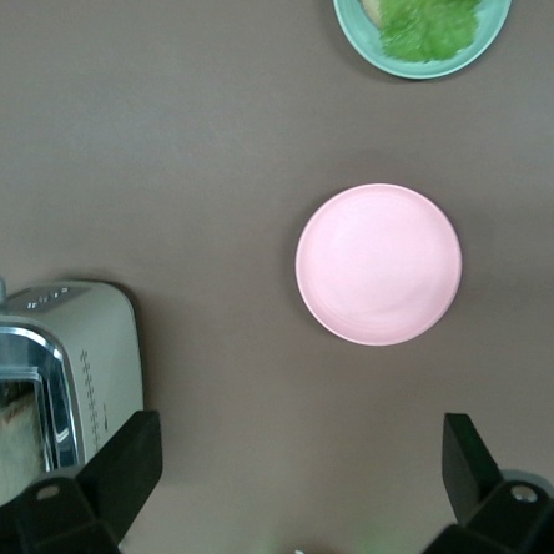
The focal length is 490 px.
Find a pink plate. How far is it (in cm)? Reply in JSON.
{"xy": [379, 251], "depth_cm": 60.9}
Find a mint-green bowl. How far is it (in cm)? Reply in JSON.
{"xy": [359, 30], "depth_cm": 54.9}
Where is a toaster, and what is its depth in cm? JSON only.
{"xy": [51, 347], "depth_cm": 45.2}
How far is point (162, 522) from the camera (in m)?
0.683
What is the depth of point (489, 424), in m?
0.658
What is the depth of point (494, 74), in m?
0.573
